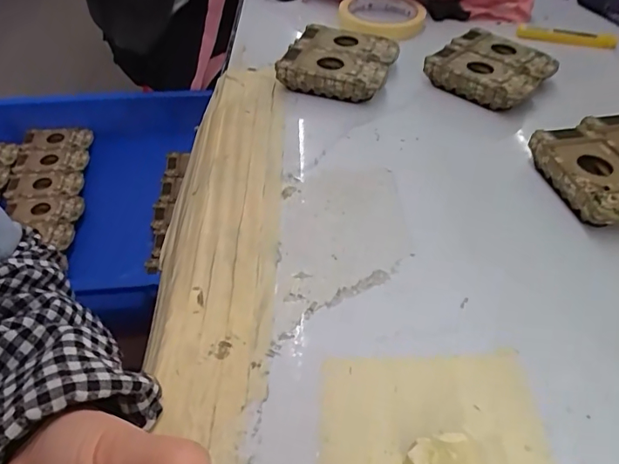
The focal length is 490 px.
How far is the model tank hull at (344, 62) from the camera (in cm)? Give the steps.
Opposite edges: (277, 60), (385, 81)
Physical size: about 10.5 cm
Size in the image = sqrt((385 - 277)^2 + (81 - 60)^2) = 110 px
Distance = focal length * physical size / size in the image = 490 * 10.5 / 110 = 46.8 cm
